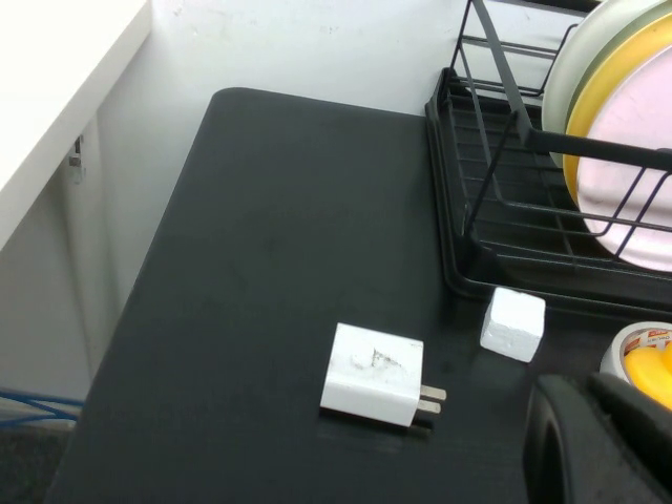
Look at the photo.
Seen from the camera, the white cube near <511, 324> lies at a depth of 410 mm.
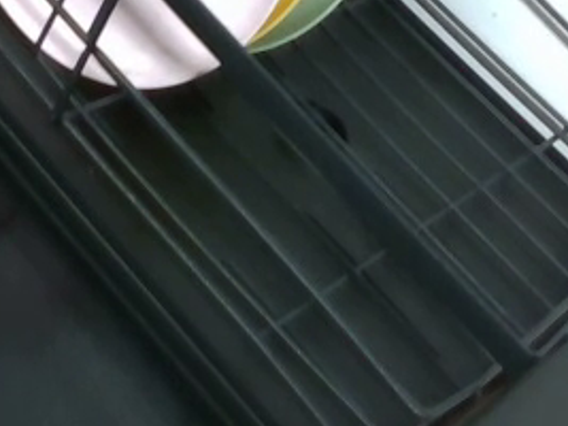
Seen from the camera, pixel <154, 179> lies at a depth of 560 mm.
